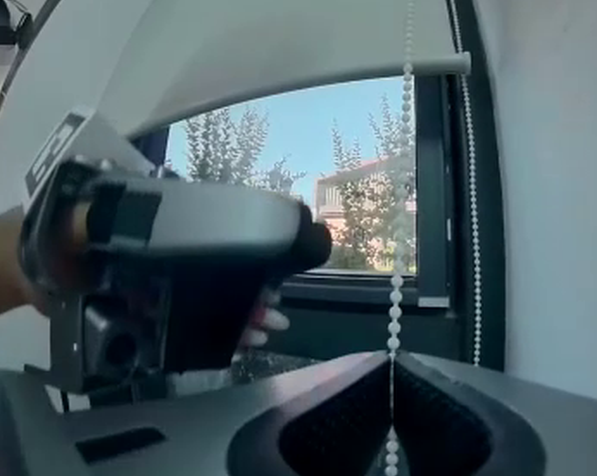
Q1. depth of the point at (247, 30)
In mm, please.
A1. 341 mm.

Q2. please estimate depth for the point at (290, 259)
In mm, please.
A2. 108 mm.

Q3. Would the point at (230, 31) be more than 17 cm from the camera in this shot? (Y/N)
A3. Y.

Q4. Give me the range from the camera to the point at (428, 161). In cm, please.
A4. 25.0 cm.

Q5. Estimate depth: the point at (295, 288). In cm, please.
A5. 31.4 cm.

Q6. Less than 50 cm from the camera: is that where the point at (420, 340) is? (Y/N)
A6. Y.

